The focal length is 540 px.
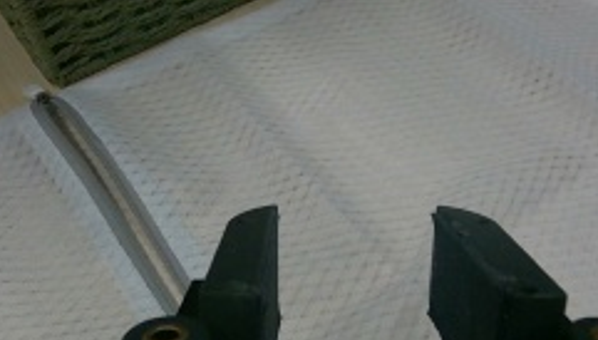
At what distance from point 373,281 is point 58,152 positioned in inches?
6.35

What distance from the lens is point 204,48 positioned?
0.309 metres

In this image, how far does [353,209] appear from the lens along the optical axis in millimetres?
239

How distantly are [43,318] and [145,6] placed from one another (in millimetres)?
169

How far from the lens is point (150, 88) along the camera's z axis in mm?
290

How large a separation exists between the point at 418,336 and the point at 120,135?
16.9cm

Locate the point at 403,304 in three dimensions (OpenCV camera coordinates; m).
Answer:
(0.041, 0.053, 0.207)

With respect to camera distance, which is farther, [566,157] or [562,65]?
[562,65]

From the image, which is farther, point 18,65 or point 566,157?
point 18,65

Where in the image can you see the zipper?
(115, 197)

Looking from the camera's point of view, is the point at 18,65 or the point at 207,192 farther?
the point at 18,65

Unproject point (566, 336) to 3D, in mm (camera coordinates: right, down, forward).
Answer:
(36, 22, 70)

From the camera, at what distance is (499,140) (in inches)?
10.49

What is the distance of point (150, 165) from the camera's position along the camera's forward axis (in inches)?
10.08

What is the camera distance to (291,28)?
32.2 centimetres

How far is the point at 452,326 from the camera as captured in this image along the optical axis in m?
0.089

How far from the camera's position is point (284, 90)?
0.288 metres

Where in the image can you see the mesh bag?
(557, 105)

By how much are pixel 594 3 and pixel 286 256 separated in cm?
25.6
